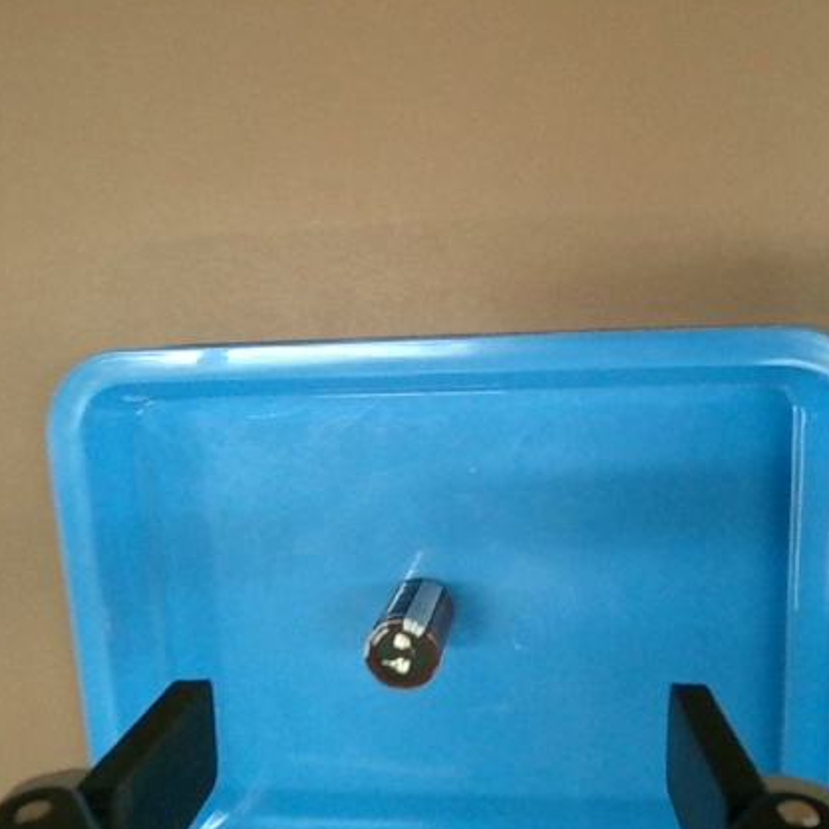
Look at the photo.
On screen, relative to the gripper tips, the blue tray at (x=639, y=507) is higher.
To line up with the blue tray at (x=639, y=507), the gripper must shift right.
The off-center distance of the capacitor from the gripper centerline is 2.0 centimetres left.
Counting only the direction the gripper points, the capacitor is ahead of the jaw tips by 13.2 centimetres.
